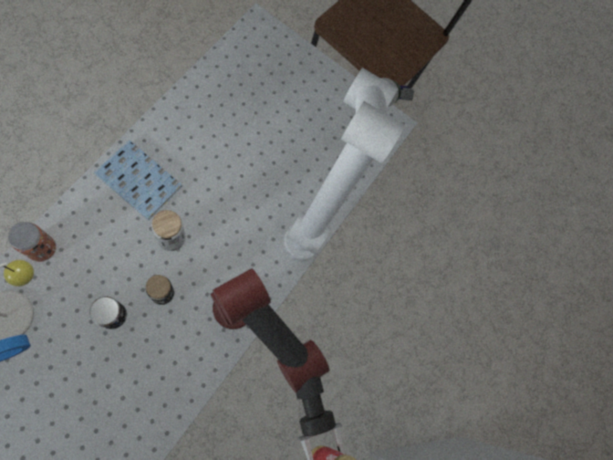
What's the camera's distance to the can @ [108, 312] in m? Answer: 1.25
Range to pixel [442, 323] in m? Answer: 2.25
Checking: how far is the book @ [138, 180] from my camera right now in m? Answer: 1.44
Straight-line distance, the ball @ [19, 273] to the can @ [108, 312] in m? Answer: 0.26
